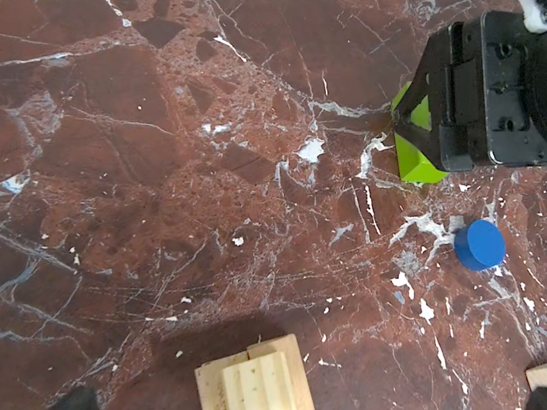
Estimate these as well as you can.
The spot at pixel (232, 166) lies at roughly 11 in from the camera.
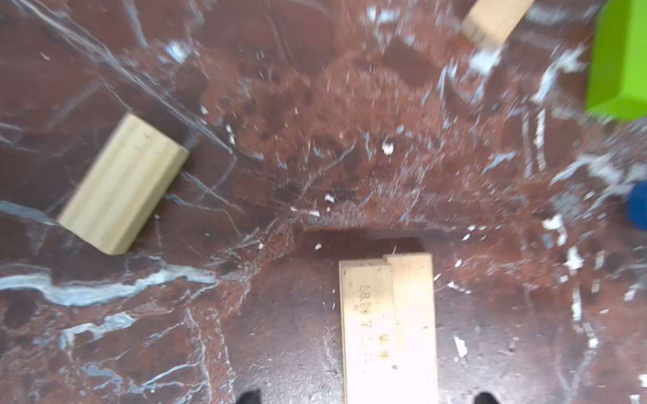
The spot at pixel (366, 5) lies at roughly 8 in from the camera.
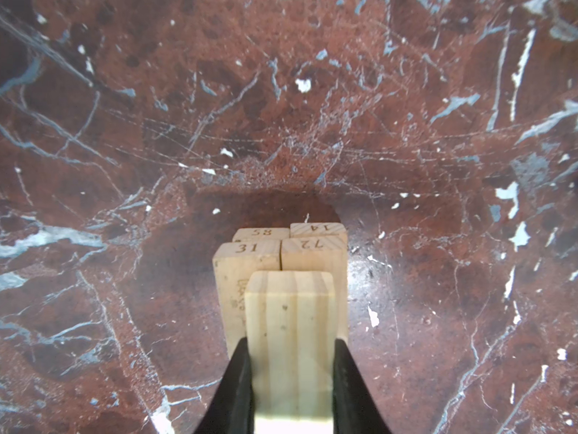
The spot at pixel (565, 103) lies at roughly 4 in from the camera.
